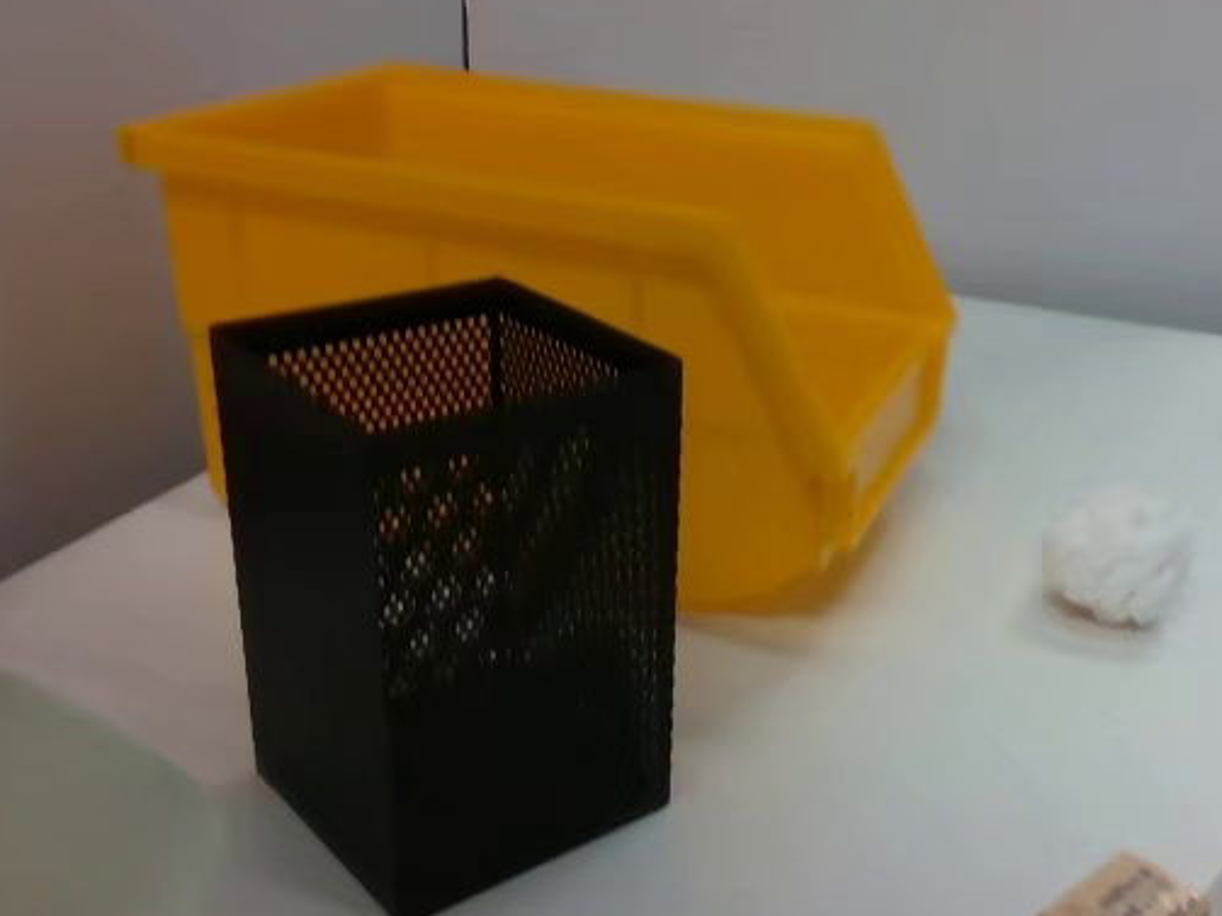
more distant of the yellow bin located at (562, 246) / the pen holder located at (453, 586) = the yellow bin
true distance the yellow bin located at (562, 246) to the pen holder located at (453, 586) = 129 mm
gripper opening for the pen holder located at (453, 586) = 96 mm
